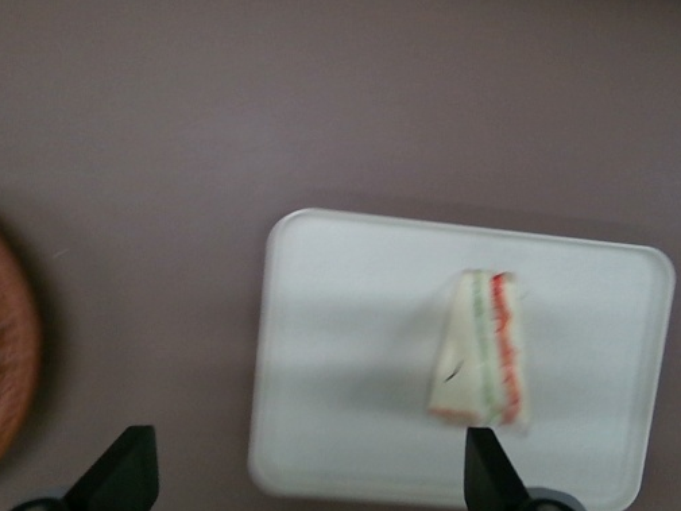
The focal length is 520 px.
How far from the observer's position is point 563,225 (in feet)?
1.583

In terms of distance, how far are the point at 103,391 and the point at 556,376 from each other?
1.387 ft

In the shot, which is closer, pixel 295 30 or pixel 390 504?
pixel 295 30

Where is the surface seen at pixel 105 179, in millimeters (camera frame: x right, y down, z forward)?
(-208, -67, 470)

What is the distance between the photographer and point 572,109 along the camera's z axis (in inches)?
18.74

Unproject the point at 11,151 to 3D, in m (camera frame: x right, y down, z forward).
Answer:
(-0.289, -0.091, 0.466)

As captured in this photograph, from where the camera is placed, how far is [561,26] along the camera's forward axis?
0.471 meters

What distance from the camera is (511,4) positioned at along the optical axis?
18.46 inches

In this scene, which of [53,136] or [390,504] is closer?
[53,136]

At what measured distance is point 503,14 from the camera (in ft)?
1.540

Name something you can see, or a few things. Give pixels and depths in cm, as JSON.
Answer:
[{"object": "sandwich", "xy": [483, 348], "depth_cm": 48.6}]

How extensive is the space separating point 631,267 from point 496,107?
7.81 inches

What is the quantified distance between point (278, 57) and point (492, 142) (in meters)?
0.207

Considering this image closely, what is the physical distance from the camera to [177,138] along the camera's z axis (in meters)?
0.469

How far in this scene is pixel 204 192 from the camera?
473mm

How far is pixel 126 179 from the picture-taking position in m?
0.470

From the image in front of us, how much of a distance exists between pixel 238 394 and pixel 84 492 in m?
0.382
